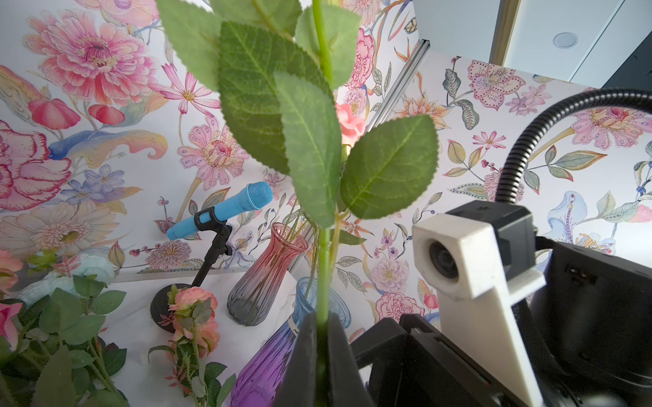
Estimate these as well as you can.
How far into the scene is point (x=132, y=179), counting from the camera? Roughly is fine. Around 0.40 metres.
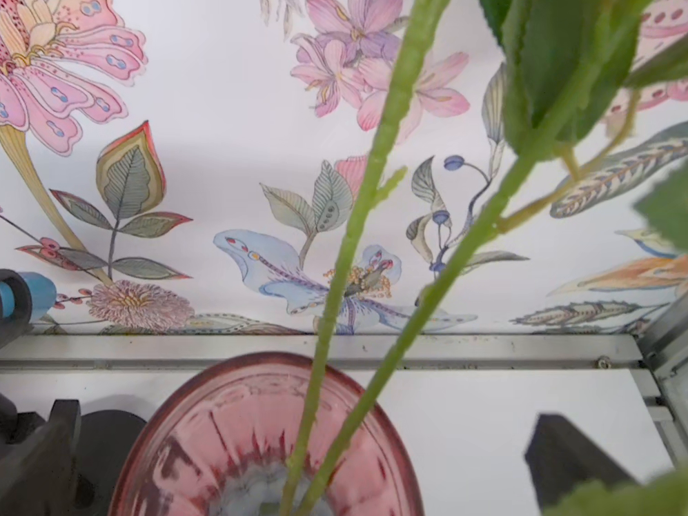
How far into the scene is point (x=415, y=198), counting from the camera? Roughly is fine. Around 0.31 metres.
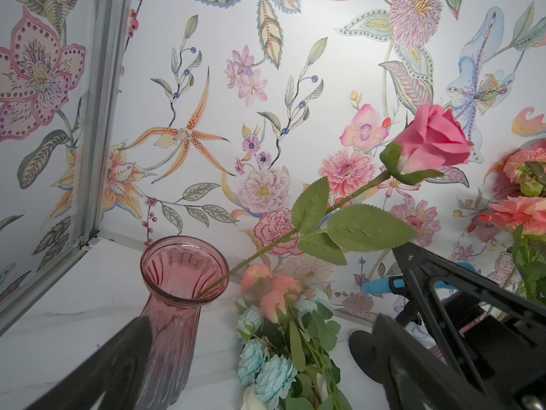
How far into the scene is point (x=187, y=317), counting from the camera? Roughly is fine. Around 0.26 metres.
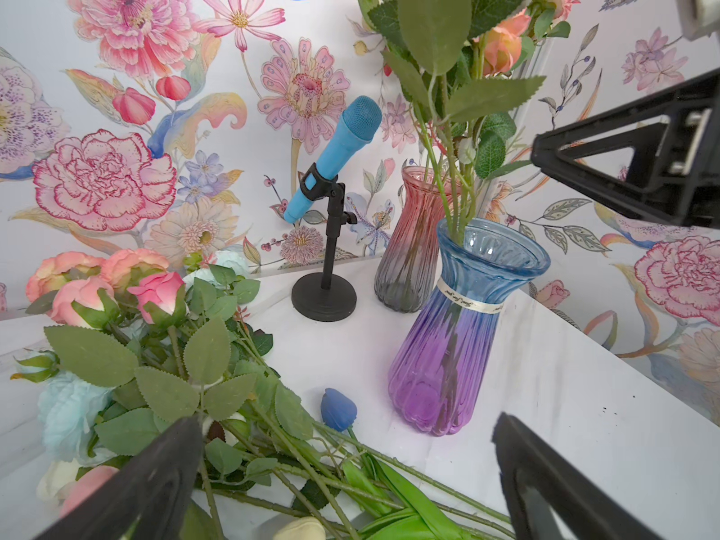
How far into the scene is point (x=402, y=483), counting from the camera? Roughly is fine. Around 0.28 metres.
